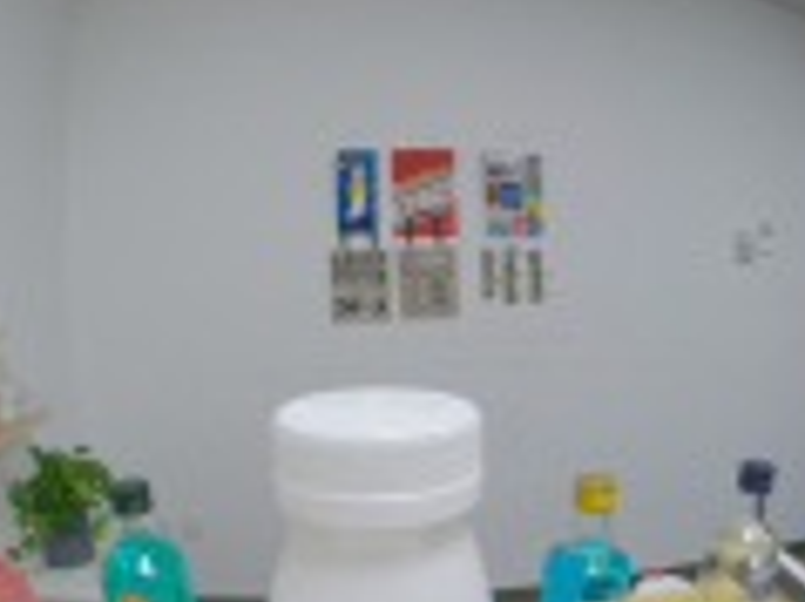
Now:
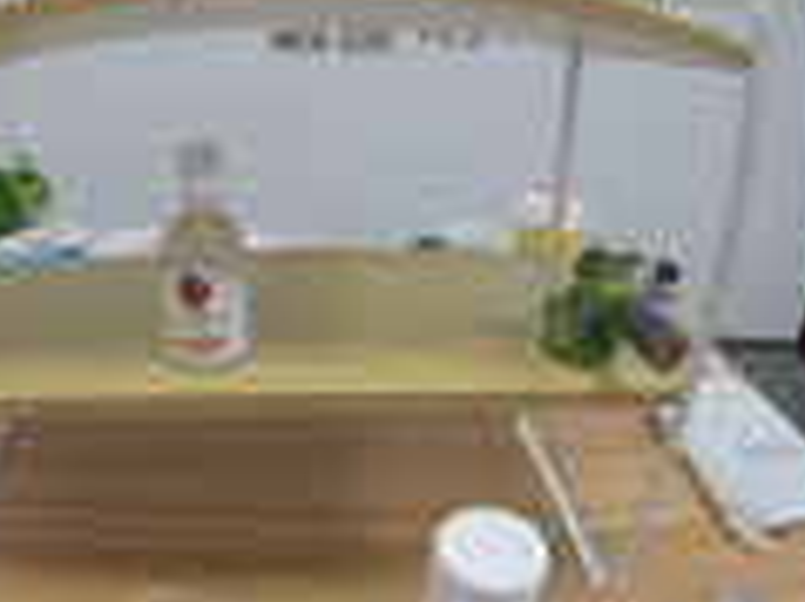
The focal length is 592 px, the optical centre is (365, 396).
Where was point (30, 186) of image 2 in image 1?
[92, 482]
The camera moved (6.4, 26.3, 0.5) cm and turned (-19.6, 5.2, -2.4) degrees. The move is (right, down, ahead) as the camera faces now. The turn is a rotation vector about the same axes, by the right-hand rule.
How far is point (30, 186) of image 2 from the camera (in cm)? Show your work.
Same point in image 1: (92, 482)
Lens distortion: too large to triangulate
Estimated depth ≈ 123.1 cm
